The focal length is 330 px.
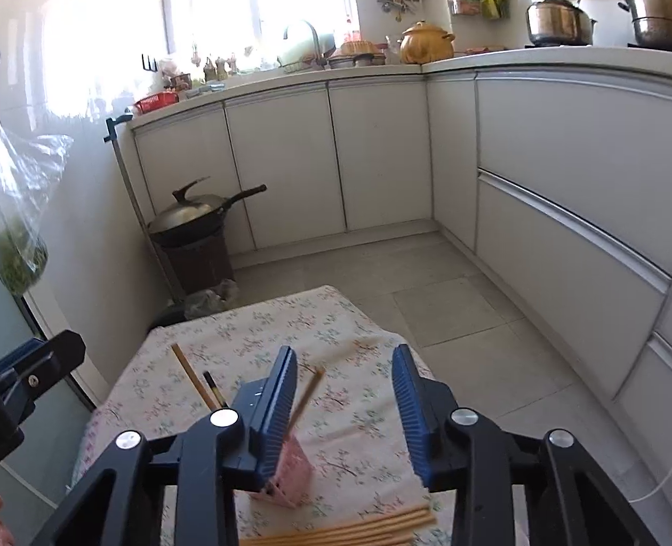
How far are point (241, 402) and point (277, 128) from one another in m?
1.241

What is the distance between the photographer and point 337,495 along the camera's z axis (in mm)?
337

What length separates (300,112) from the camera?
114.7cm

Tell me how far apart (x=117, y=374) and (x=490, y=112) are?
133.2cm

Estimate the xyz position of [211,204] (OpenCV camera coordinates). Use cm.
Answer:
(-42.9, -23.5, 105.9)

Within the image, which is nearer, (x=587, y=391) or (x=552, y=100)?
(x=552, y=100)

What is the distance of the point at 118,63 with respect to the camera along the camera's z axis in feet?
2.923

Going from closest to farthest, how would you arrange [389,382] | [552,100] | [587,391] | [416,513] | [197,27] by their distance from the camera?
[416,513] → [389,382] → [552,100] → [587,391] → [197,27]

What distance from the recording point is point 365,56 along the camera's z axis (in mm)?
1186

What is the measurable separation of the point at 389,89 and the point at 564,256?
0.909 meters

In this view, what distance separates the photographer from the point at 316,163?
1261 millimetres

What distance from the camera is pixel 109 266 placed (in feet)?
2.788

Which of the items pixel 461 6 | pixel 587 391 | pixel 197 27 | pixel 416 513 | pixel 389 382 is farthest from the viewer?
pixel 197 27

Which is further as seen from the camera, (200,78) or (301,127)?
(200,78)

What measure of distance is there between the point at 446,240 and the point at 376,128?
0.583 meters

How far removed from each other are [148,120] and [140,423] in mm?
1109

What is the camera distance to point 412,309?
105.7 cm

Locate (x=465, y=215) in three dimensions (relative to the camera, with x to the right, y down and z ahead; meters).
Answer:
(0.478, -0.215, 1.141)

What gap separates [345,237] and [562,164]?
3.249 feet

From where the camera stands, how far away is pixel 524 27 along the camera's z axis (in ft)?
3.304

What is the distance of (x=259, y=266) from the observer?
4.767ft

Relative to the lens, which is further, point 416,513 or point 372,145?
point 372,145

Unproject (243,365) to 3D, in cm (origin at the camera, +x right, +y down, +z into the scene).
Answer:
(-16.5, 16.4, 55.2)
